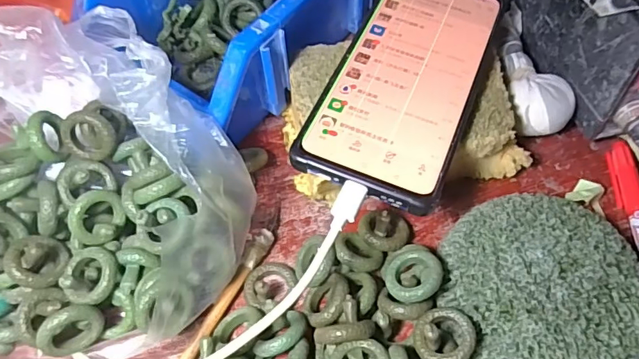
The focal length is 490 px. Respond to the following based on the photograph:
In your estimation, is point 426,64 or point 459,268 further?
point 426,64

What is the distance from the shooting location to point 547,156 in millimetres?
296

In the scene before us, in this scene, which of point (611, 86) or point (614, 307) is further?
point (611, 86)

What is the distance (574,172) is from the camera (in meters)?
0.29

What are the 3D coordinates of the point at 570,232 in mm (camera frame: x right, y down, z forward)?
(129, 27, 246)

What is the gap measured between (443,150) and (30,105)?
8.90 inches

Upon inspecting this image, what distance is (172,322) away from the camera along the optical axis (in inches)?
9.42

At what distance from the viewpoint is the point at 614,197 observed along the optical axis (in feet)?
0.91

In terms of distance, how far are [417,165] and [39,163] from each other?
0.19 metres

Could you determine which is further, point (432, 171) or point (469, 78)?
point (469, 78)

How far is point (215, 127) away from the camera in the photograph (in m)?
0.26

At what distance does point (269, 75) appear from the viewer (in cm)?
26.9

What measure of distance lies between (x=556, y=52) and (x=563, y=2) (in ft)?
0.10

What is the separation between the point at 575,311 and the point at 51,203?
0.835 ft

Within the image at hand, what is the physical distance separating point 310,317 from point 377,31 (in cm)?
16.2

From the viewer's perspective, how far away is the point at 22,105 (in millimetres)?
282

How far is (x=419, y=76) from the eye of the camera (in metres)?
0.27

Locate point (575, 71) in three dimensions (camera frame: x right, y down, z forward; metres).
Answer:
(0.152, -0.064, 0.282)

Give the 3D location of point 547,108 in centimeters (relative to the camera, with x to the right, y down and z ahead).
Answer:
(13.2, -4.1, 27.7)

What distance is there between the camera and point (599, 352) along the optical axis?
8.59 inches

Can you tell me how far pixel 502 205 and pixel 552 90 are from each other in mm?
79
